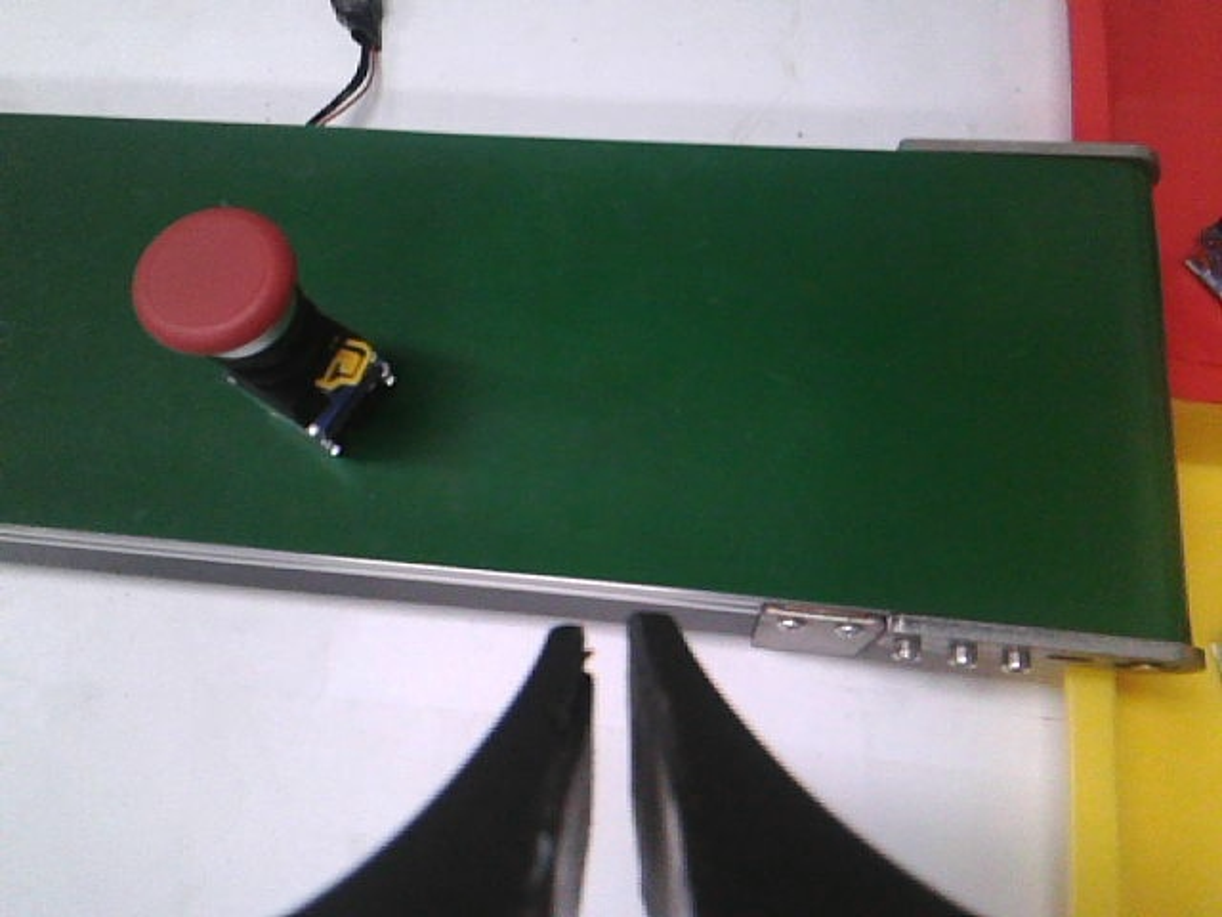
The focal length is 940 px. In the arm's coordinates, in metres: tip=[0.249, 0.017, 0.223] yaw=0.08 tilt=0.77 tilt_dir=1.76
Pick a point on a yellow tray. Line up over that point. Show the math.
Yellow tray: at (1146, 795)
Where the gripper would land: (681, 769)
Error right in the image ≈ 0.140 m
Error up in the image ≈ -0.005 m
Image right, in the arm's axes = (cos(yaw), sin(yaw)) = (cos(0.08), sin(0.08)) = (0.997, 0.080)
Image up, in the arm's axes = (-sin(yaw), cos(yaw)) = (-0.080, 0.997)
Move = error right × image right + error up × image up = 0.140 × (0.997, 0.080) + (-0.005) × (-0.080, 0.997) = (0.140, 0.006) m
Target = tip + move = (0.249, 0.017) + (0.140, 0.006) = (0.389, 0.023) m
Length of the move = √(0.140² + 0.006²) = 0.140 m
Lined up to begin with (within 0.02 m)? 0.140 ≥ 0.02, so no
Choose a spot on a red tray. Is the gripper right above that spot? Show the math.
Red tray: at (1154, 79)
Where the gripper would land: (681, 769)
Error right in the image ≈ 0.198 m
Error up in the image ≈ 0.262 m
Image right, in the arm's axes = (cos(yaw), sin(yaw)) = (cos(0.08), sin(0.08)) = (0.997, 0.080)
Image up, in the arm's axes = (-sin(yaw), cos(yaw)) = (-0.080, 0.997)
Move = error right × image right + error up × image up = 0.198 × (0.997, 0.080) + 0.262 × (-0.080, 0.997) = (0.176, 0.277) m
Target = tip + move = (0.249, 0.017) + (0.176, 0.277) = (0.425, 0.294) m
Length of the move = √(0.176² + 0.277²) = 0.328 m
Lined up (within 0.02 m)? 0.328 ≥ 0.02, so no
